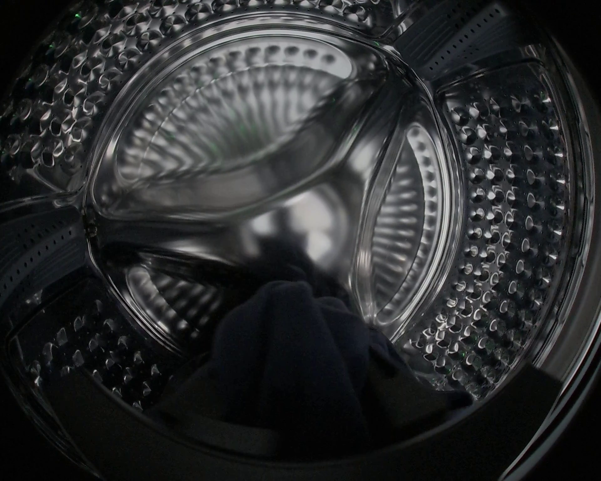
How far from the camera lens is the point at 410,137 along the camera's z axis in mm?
153

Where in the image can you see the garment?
(301,363)

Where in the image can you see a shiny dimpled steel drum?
(513, 207)
